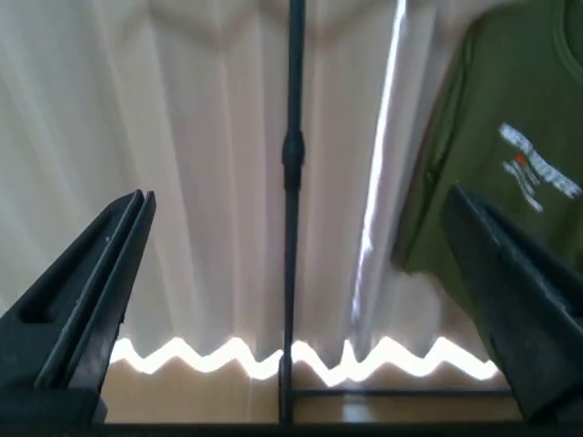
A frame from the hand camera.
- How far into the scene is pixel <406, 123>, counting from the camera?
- 70.1 centimeters
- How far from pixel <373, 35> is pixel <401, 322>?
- 78.0 centimeters
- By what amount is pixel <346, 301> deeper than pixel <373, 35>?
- 39.0 centimeters
